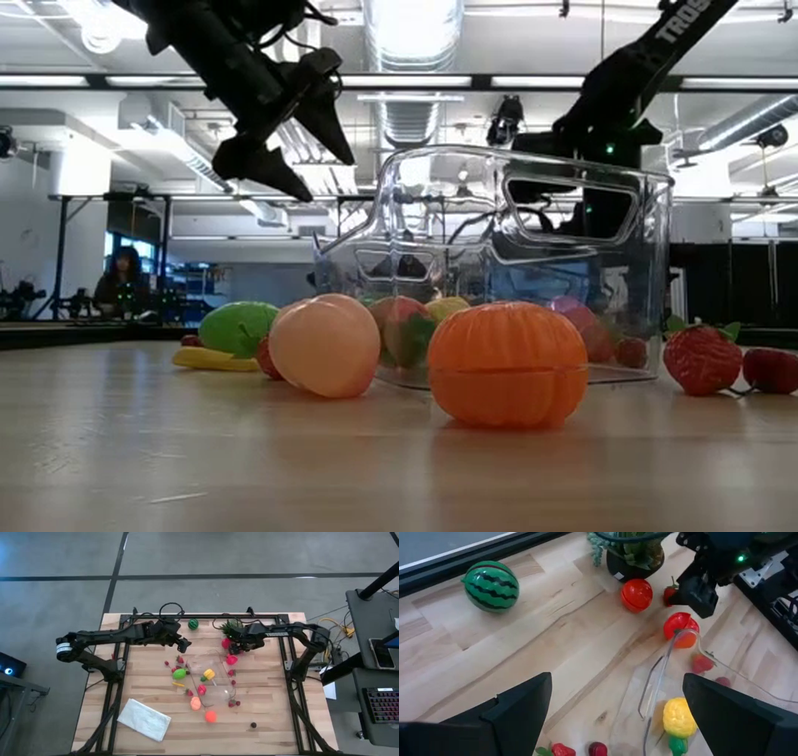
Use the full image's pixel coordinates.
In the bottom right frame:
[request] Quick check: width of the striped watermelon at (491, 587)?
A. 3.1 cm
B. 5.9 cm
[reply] B. 5.9 cm
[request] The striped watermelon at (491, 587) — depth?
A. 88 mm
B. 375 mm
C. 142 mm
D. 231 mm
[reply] D. 231 mm
